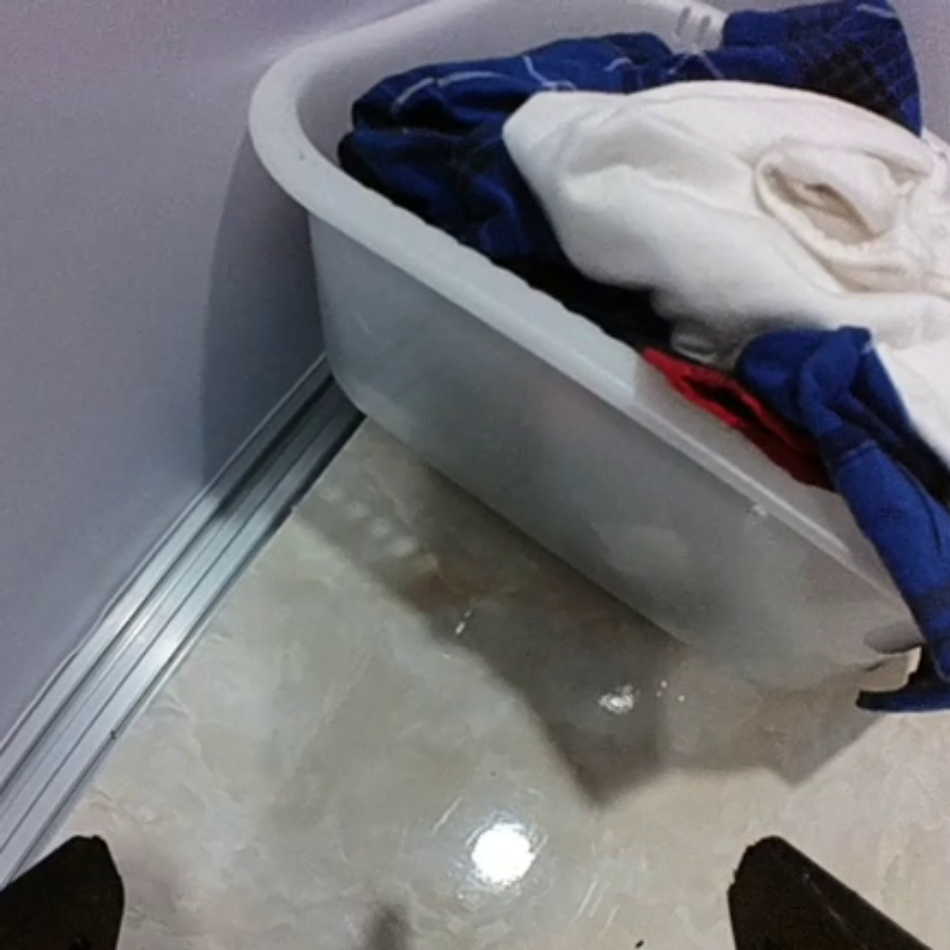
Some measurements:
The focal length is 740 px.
lateral move to align with the white garment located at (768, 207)	Right by 0.10 metres.
Image-frame vertical shift to point the jaws at the white garment	Up.
the white garment along-axis offset from fingertips	0.14 metres.
